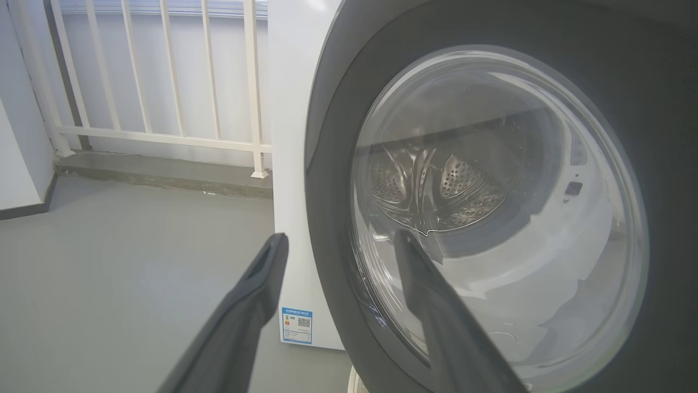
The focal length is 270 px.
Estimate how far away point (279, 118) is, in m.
0.396
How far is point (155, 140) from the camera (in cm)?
125.5
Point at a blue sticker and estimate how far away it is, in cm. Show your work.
Pixel: (296, 318)
Edge pixels: (283, 325), (312, 326)
Apparent size = sqrt((312 - 283)**2 + (326 - 325)**2) = 29 px
True size ~ 6.2 cm
Depth = focal length * true size / apparent size = 270 * 6.2 / 29 = 57.7 cm
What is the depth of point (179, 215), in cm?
107.2
